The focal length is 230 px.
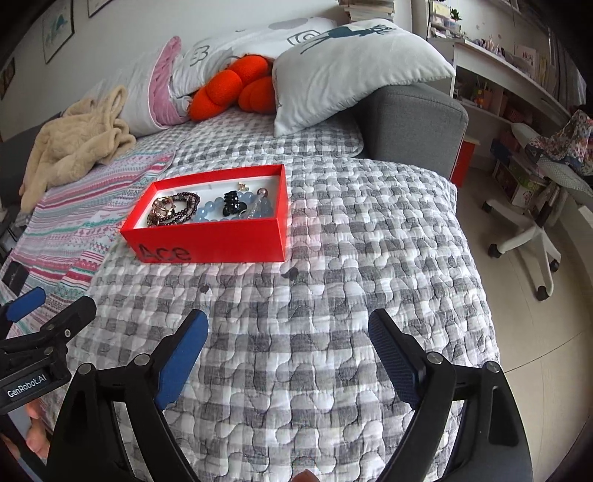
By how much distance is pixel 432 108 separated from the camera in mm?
280

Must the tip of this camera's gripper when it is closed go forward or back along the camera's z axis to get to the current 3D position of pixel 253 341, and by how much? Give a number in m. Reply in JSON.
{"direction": "forward", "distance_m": 0.048}

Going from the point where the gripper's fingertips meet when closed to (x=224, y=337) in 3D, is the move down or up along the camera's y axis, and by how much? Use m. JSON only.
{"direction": "down", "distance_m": 0.037}

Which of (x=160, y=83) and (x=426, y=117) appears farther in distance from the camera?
(x=160, y=83)

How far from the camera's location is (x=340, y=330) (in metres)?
0.17

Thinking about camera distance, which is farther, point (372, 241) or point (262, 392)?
point (372, 241)

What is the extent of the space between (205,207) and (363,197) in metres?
0.20

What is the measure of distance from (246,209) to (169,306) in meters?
0.13

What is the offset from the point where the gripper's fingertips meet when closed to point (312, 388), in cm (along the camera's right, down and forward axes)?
(1.6, 6.4, 1.6)

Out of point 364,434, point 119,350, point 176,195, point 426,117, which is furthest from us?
point 426,117

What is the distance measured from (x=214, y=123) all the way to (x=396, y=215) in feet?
2.03

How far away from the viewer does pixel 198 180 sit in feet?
0.84

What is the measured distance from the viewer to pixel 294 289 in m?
0.20

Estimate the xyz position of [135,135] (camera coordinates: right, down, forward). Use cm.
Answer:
(-66.1, -49.0, 71.5)

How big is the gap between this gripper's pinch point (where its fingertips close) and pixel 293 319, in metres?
0.06

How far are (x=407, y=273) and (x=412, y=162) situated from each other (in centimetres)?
28.1

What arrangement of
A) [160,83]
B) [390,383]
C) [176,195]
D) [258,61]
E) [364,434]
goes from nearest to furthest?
[364,434] → [390,383] → [176,195] → [258,61] → [160,83]

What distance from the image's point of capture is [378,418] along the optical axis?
0.12m

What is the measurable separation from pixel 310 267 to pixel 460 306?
0.524 feet

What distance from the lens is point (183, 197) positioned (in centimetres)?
25.0

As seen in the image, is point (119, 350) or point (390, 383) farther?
point (119, 350)

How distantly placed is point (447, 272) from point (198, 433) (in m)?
0.28

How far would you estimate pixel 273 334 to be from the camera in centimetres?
17.8

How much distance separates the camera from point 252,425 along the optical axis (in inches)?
5.02

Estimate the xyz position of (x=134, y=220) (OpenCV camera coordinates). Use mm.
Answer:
(-184, -36, 223)

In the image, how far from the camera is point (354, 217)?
261 mm

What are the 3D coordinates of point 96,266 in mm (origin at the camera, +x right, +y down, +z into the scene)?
(-364, 30, 315)
